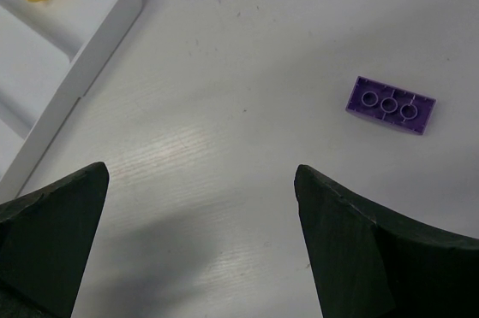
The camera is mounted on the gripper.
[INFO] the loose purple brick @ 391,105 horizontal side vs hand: Right
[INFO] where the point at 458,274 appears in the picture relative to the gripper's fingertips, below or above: Below
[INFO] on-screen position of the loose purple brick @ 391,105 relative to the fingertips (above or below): Above
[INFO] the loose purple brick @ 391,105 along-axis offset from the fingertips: 12 centimeters
